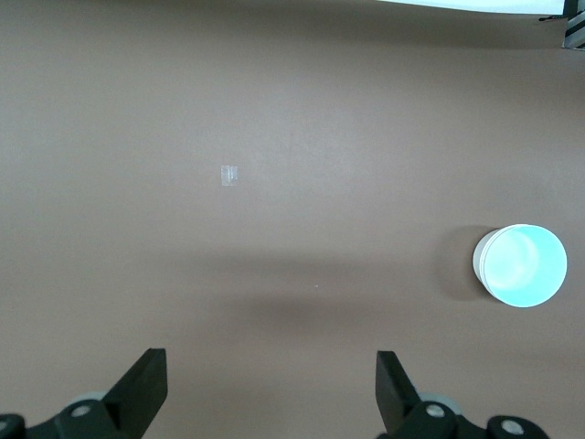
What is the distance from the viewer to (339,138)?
1.781ft

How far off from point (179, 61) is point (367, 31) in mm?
288

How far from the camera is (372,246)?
1.824 feet

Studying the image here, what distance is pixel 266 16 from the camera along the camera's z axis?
528 mm

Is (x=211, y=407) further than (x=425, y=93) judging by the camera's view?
Yes

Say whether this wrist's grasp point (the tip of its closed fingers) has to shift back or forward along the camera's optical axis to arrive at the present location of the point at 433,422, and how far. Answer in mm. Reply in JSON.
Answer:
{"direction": "back", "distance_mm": 66}

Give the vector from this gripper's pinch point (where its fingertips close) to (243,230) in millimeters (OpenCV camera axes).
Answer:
(-70, -52, 389)

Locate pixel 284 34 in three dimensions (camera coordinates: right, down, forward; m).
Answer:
(-0.016, -0.285, 0.530)

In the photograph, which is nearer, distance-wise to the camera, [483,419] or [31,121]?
[31,121]

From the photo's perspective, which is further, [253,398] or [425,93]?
[253,398]

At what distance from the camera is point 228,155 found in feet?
1.787

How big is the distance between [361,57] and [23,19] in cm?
50.9

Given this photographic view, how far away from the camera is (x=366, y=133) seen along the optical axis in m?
0.542

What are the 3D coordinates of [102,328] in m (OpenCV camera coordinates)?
(-0.310, 0.169, 0.566)

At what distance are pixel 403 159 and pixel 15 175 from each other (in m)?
0.603

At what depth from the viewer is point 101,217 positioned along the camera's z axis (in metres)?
0.552

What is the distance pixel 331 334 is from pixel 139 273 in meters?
0.320

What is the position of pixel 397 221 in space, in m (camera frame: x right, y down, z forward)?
(0.159, -0.003, 0.553)

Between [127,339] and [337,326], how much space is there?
33.9 cm

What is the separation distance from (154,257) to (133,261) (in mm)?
33

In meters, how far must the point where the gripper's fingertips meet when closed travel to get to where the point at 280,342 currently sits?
0.424

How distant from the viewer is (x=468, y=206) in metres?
0.551

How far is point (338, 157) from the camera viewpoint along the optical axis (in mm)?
545

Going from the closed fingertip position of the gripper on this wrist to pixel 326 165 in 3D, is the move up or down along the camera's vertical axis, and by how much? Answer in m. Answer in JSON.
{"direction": "up", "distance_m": 0.151}

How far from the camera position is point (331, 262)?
55.8 cm
